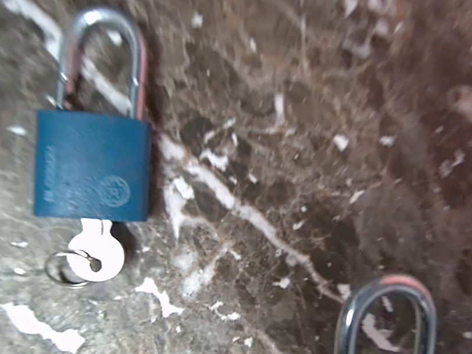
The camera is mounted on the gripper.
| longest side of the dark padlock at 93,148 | 0.072m |
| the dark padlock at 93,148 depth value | 0.135m |
